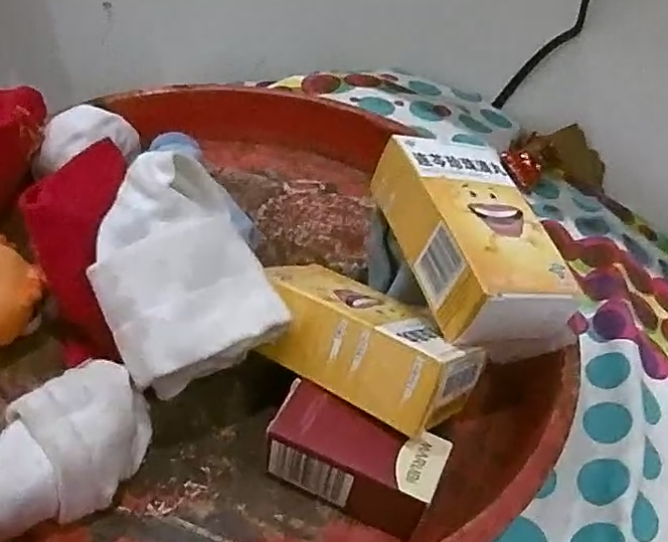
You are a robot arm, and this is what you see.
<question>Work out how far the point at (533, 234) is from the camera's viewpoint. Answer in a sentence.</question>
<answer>From the lens, the point at (533, 234) is about 23.5cm away.</answer>
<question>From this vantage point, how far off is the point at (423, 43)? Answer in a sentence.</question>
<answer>From the lens, the point at (423, 43) is about 47.3cm away.</answer>
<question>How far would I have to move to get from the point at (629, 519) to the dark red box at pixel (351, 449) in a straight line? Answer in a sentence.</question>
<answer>The vector from the point at (629, 519) to the dark red box at pixel (351, 449) has a length of 12.5cm.</answer>
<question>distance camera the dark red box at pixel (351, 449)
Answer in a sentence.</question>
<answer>In camera coordinates, the dark red box at pixel (351, 449) has a depth of 20.5cm.</answer>
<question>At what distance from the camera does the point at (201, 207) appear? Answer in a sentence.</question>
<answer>The point at (201, 207) has a depth from the camera of 22.4cm.</answer>
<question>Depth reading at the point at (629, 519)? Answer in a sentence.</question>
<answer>In camera coordinates, the point at (629, 519) has a depth of 22.1cm.</answer>
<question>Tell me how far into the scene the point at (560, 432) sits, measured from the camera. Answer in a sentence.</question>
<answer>In this image, the depth of the point at (560, 432) is roughly 21.5cm.</answer>
